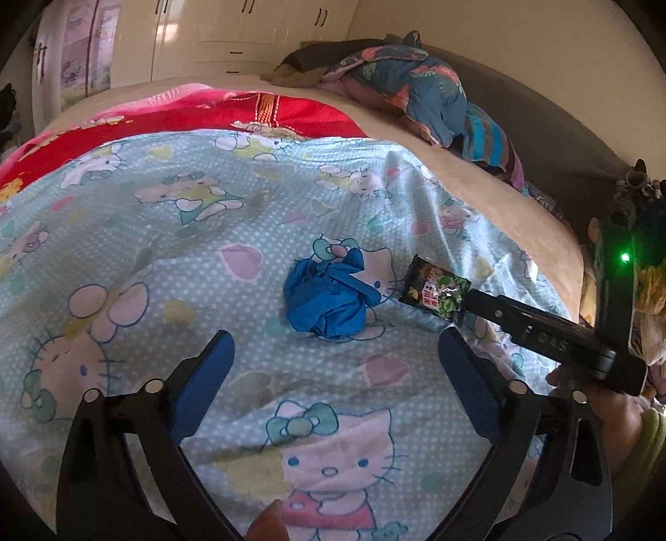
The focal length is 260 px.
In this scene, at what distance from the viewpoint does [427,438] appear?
0.135m

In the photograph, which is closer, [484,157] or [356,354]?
[356,354]

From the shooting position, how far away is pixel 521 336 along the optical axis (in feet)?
0.439

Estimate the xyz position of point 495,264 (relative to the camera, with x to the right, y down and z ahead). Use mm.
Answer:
(225, 0, 304)

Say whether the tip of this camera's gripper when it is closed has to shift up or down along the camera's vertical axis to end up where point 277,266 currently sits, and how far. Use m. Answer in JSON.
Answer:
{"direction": "up", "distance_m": 0.034}

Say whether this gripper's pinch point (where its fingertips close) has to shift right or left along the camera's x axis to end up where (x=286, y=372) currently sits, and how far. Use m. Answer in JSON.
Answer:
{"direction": "left", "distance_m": 0.030}

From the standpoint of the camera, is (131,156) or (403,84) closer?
(131,156)

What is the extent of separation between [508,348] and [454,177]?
573mm

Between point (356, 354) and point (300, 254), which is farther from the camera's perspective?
point (300, 254)

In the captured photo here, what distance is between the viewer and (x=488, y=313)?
0.168 meters

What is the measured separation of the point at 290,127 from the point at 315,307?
1.305ft

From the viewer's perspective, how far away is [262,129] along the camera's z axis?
0.382 m

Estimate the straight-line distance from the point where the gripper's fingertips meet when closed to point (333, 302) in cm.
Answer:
4.7

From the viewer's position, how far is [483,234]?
0.343 meters

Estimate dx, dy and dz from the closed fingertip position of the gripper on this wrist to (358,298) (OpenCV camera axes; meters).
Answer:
(0.019, -0.010, 0.059)

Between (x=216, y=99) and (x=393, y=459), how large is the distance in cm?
71.4

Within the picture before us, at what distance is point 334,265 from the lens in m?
0.199

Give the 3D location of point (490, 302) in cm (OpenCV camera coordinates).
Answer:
(12.0, 2.9, 16.7)

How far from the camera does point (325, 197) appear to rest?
0.951ft

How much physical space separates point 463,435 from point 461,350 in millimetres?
109

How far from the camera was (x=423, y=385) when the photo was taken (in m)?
0.162

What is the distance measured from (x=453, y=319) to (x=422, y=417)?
0.113 m

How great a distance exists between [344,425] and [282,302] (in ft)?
0.315

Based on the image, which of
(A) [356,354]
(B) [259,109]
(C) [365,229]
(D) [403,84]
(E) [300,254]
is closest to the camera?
(A) [356,354]

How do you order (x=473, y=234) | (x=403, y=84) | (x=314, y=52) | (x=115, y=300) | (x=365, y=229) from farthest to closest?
(x=314, y=52) > (x=403, y=84) > (x=473, y=234) > (x=365, y=229) > (x=115, y=300)

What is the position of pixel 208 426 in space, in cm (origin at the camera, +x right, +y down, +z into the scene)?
(-6.7, 8.7, 10.6)

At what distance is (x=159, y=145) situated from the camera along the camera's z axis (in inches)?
9.97
